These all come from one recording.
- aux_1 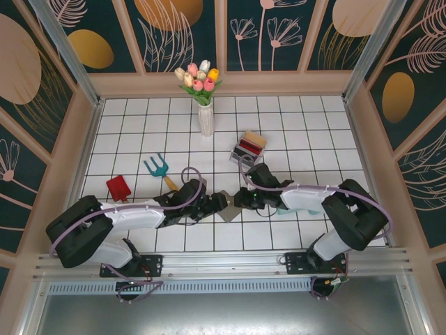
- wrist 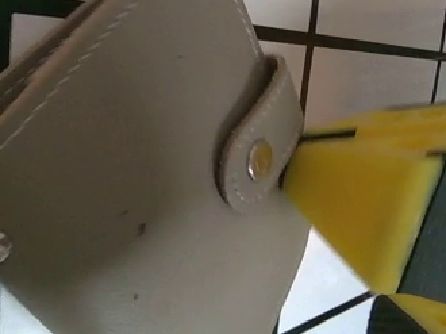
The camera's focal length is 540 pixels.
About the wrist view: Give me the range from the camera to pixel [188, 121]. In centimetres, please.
11.2 cm
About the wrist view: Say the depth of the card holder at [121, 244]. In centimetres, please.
10.3 cm
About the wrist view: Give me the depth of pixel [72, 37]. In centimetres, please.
8.9 cm
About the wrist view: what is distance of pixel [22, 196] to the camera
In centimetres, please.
8.3 cm
